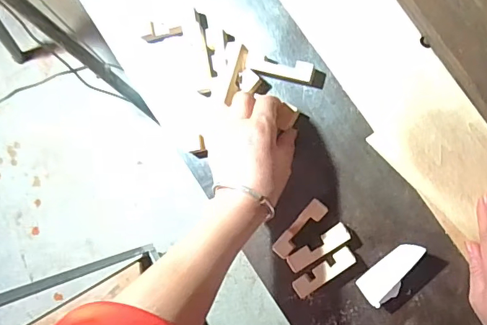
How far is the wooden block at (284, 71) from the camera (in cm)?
54.0
